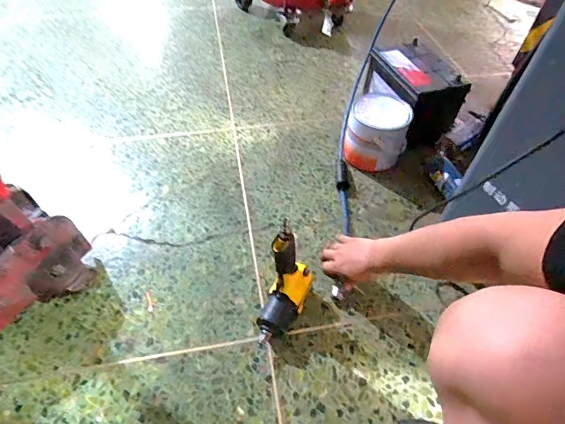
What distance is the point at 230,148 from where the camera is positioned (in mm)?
1031

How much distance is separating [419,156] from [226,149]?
0.529 meters

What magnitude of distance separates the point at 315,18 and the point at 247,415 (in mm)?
1400

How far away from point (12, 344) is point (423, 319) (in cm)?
79.8

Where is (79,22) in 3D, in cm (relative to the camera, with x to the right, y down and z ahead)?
(-80.9, -75.4, 145.7)

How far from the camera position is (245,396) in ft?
2.118

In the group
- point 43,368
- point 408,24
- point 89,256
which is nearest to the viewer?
point 43,368

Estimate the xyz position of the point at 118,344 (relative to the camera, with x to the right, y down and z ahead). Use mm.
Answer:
(-313, 252, 696)

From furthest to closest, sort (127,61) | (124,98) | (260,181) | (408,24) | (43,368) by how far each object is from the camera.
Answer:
(408,24) > (127,61) > (124,98) > (260,181) > (43,368)

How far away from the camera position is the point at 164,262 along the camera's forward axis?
80.9cm

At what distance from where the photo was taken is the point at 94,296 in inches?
29.84

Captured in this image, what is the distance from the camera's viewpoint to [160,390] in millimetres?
647

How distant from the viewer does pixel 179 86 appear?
1.215 meters

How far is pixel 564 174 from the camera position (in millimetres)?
502

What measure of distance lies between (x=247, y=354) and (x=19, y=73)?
122.4cm

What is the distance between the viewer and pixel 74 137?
1.051m

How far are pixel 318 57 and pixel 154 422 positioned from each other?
121.0cm

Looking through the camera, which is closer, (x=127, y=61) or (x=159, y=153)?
(x=159, y=153)

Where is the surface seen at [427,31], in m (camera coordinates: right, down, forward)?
(0.565, -0.702, 1.421)

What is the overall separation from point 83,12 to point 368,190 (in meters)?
1.415

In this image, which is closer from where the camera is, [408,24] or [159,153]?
[159,153]

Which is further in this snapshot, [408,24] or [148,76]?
[408,24]

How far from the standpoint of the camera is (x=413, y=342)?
2.338 feet
